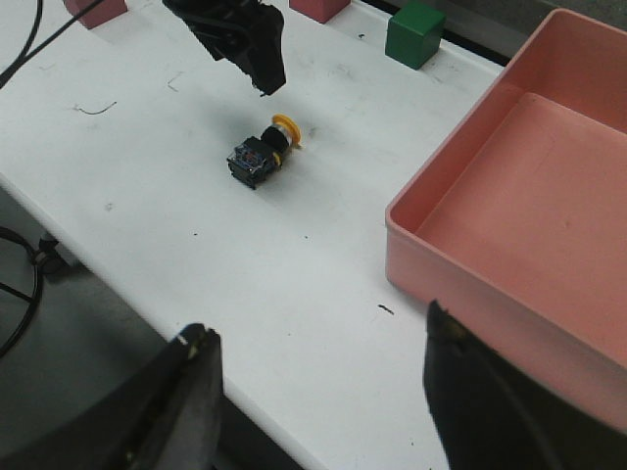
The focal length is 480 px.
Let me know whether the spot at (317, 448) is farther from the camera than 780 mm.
no
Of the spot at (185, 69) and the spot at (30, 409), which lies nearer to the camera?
I'd say the spot at (185, 69).
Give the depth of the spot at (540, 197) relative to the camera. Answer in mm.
Its depth is about 473 mm.
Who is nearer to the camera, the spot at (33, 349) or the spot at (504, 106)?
Should be the spot at (504, 106).
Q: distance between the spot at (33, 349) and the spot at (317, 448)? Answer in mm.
It comes to 1073 mm.
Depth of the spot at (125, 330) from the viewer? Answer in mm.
Around 1203 mm.
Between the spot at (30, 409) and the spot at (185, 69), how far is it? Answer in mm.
Around 938 mm, point to point.
